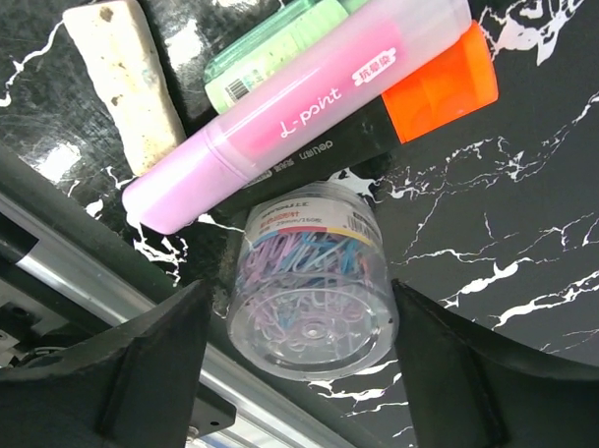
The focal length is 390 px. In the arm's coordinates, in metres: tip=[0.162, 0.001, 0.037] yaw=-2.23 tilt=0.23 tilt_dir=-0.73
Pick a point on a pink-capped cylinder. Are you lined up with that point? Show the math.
Pink-capped cylinder: pixel (390, 36)
Spot straight below the gripper: (297, 290)
Error right in the image ≈ 0.026 m
Error up in the image ≈ 0.087 m
Image right, in the arm's axes = (cos(yaw), sin(yaw)) = (cos(-2.23), sin(-2.23)) = (-0.612, -0.790)
Image up, in the arm's axes = (-sin(yaw), cos(yaw)) = (0.790, -0.612)
Move = error right × image right + error up × image up = 0.026 × (-0.612, -0.790) + 0.087 × (0.790, -0.612) = (0.053, -0.074) m
Goal = tip + move = (0.162, 0.001) + (0.053, -0.074) = (0.215, -0.073) m
Distance to move = √(0.053² + (-0.074)²) = 0.091 m
Lined up (within 0.02 m)? 0.091 ≥ 0.02, so no
